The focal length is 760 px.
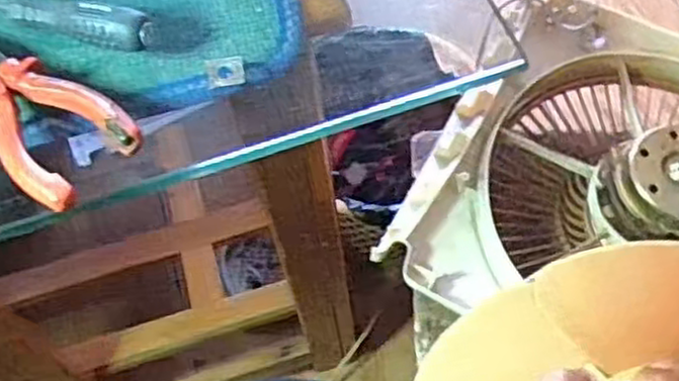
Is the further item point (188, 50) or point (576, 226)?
point (576, 226)

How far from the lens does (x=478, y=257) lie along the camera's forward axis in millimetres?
600

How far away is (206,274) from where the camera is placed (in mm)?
869

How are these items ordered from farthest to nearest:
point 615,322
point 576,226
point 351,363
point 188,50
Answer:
point 351,363 > point 576,226 > point 188,50 > point 615,322

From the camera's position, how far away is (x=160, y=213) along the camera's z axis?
87.0 centimetres

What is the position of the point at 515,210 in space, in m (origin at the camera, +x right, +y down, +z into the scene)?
(0.151, 0.017, 0.645)

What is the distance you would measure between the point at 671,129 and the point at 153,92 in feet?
1.296

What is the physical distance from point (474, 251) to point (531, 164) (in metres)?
0.103

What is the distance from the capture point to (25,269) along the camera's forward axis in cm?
71.0

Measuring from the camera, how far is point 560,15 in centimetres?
67.6

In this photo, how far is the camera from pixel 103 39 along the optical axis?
0.363 m

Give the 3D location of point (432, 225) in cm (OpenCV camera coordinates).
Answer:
(7.5, 2.8, 60.5)

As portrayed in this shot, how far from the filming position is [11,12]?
375mm

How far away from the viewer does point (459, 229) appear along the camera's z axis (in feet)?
1.998

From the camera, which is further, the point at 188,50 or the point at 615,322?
the point at 188,50

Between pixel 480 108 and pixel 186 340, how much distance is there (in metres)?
0.402

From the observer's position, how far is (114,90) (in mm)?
377

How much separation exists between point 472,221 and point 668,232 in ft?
0.483

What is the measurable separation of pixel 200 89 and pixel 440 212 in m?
0.287

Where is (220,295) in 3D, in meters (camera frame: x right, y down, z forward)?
(-0.136, 0.120, 0.872)

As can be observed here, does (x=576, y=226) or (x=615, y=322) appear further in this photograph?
(x=576, y=226)

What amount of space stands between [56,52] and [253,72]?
10.2 cm

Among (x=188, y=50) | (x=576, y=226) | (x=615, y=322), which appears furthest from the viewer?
(x=576, y=226)
